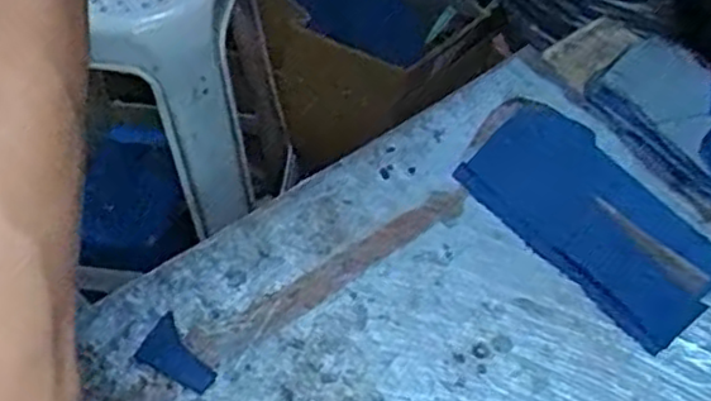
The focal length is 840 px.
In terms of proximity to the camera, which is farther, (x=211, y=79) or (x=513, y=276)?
(x=211, y=79)

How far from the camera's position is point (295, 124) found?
141.1 centimetres

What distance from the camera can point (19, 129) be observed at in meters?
0.236

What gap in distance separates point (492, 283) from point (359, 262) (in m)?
0.066

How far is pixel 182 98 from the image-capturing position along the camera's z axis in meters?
1.081

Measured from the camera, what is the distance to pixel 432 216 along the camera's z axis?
1.433 feet

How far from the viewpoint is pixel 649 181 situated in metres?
0.452

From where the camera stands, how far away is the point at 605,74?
1.628ft

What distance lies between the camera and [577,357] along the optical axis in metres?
0.396

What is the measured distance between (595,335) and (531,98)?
5.75 inches

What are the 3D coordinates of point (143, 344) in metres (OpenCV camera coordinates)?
(-0.096, 0.065, 0.382)

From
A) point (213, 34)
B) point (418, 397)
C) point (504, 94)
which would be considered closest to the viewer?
point (418, 397)

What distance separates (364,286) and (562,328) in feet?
0.317

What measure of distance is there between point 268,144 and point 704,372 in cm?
110.9

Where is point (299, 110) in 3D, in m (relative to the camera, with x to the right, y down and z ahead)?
(-0.093, -0.148, 1.388)

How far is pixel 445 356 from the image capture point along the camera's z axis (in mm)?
391

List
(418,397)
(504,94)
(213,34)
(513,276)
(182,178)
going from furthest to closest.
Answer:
(182,178) > (213,34) > (504,94) > (513,276) > (418,397)

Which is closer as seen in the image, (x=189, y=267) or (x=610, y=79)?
(x=189, y=267)

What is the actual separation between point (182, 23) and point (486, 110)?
2.135ft

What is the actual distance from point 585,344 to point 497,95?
15.6 cm

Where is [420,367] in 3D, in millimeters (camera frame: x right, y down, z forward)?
(30, 77, 387)

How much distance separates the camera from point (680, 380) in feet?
1.291

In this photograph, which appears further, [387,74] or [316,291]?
[387,74]
